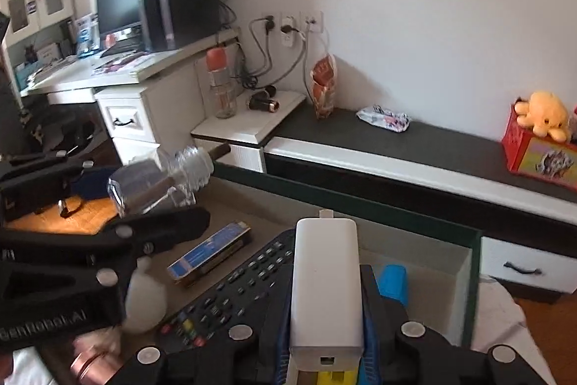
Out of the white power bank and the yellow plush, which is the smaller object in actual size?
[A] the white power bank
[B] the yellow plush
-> A
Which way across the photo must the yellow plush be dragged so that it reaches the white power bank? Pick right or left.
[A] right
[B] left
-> B
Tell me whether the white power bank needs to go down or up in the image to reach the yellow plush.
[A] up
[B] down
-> A
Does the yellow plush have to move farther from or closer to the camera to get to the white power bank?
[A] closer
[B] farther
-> A
